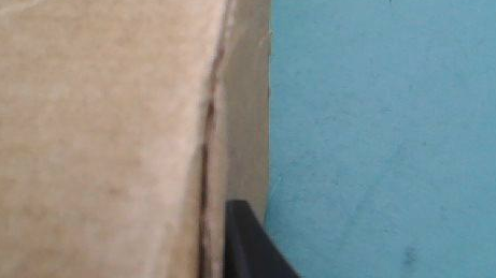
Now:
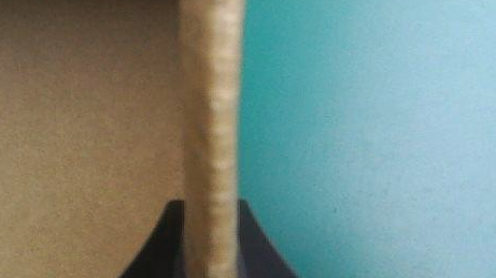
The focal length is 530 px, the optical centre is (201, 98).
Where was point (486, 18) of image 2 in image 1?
out of view
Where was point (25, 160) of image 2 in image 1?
out of view
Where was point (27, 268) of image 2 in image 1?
out of view
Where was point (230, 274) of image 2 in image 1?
moved
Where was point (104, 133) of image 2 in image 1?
out of view
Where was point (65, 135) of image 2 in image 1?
out of view
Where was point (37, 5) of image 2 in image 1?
out of view
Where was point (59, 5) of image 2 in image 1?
out of view
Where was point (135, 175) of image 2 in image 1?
out of view
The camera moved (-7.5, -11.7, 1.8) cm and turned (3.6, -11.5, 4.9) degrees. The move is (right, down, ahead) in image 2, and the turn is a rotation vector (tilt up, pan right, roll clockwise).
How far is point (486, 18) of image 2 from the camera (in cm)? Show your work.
In image 1: out of view, so can't triangulate
Depth: about 35.2 cm
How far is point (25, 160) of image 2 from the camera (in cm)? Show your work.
In image 1: out of view, so can't triangulate
Depth: about 17.3 cm
